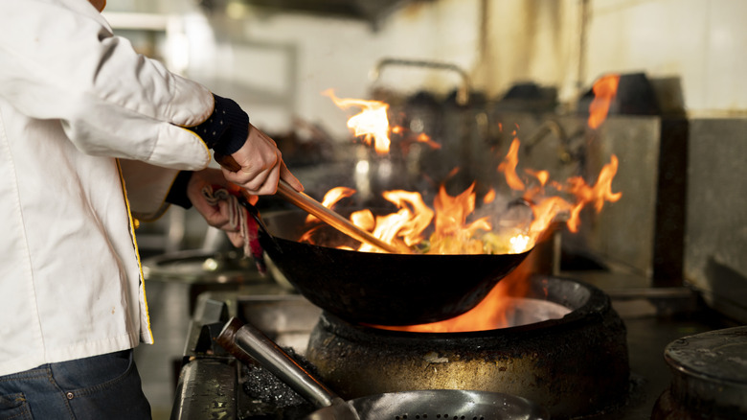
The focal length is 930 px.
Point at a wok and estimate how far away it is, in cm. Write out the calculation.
Pixel: (379, 276)
Endpoints: (266, 255), (486, 293)
Size in pixels = sqrt((486 - 266)^2 + (293 - 255)^2) = 223 px
Physical size: about 28.0 cm
Depth = focal length * physical size / size in pixels = 930 * 28.0 / 223 = 116.8 cm
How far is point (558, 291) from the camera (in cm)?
147.5
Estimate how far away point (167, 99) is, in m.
1.042
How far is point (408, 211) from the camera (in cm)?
150.0
